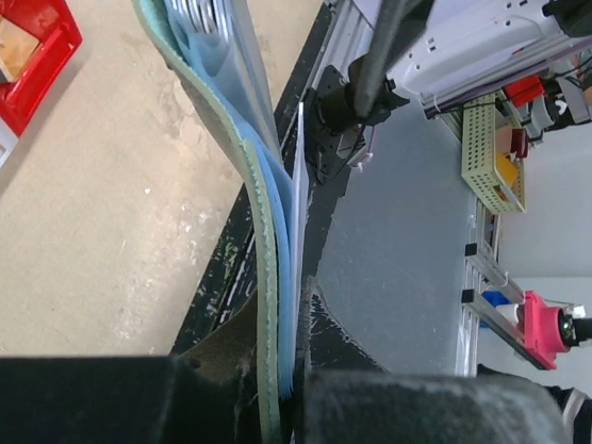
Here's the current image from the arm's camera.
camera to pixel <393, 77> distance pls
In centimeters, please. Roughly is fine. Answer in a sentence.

Seen from the camera, pixel <393, 77> lies at a depth of 53 centimeters.

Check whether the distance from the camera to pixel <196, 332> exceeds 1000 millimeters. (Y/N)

N.

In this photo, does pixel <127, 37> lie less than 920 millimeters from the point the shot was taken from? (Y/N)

Y.

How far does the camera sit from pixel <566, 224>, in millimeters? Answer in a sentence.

Measured from the camera, pixel <566, 224> is 2659 millimeters away.

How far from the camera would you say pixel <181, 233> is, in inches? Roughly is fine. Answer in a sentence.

In this image, the depth of pixel <181, 233> is roughly 18 inches.

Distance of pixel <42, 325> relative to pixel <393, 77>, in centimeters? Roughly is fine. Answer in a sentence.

A string stretched from pixel <393, 77> to pixel <42, 325> would measure 47 centimeters.

